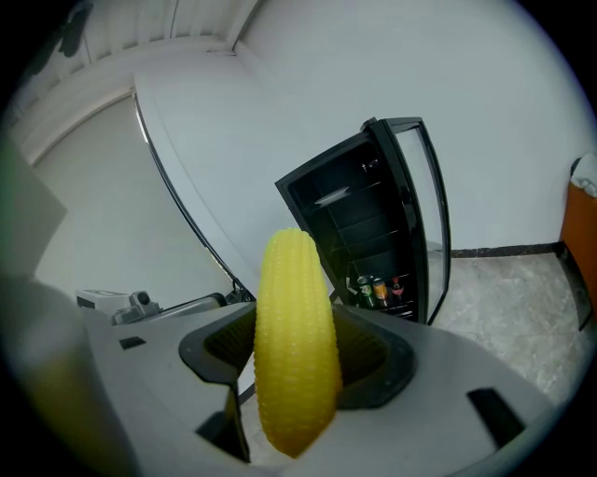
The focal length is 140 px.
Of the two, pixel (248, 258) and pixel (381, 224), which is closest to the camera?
Pixel (381, 224).
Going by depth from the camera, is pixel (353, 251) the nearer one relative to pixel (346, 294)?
No.
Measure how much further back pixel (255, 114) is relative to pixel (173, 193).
Approximately 13.1 cm.
